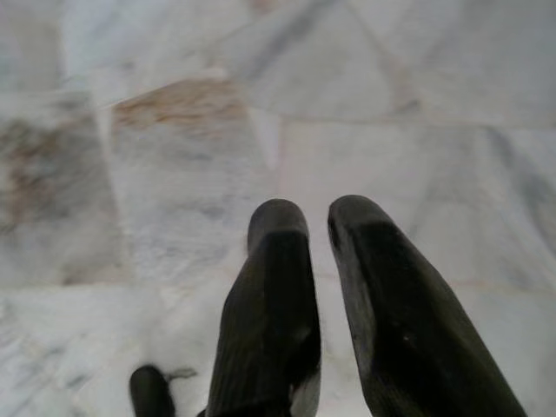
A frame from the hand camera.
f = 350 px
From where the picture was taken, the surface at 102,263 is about 69 cm away.
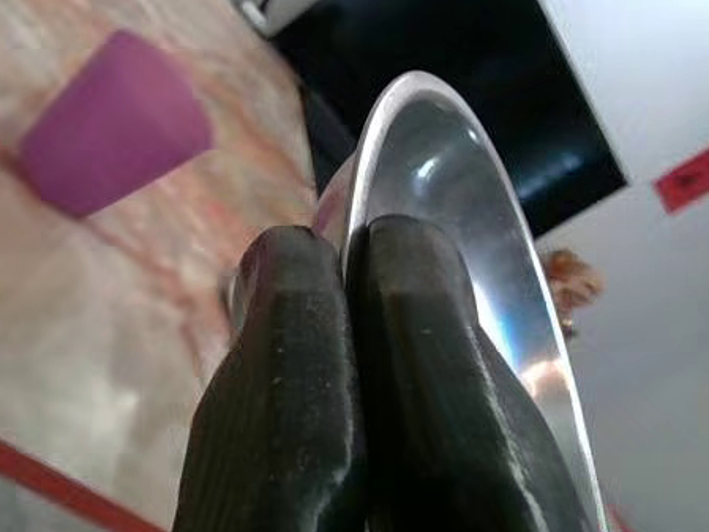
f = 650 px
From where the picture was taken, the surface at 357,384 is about 7 cm away.
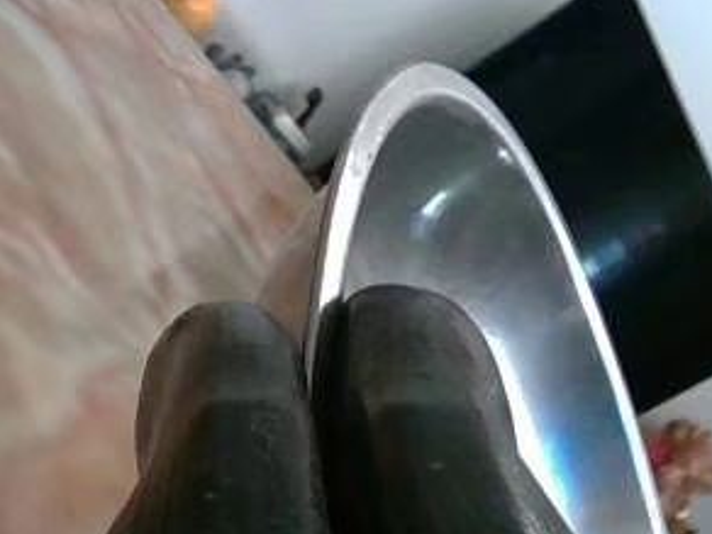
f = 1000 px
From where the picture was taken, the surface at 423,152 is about 19 cm away.
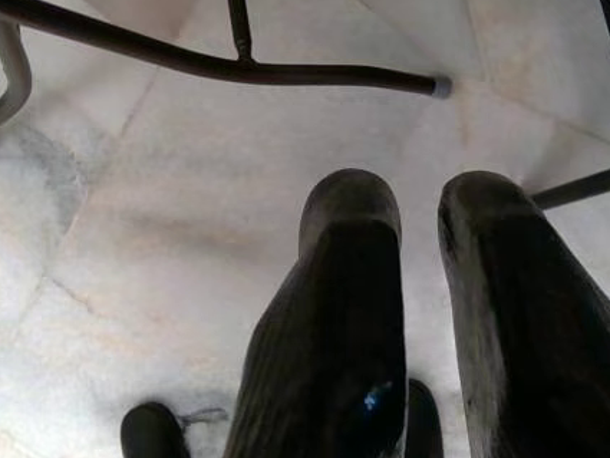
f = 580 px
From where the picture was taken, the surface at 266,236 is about 68 cm away.
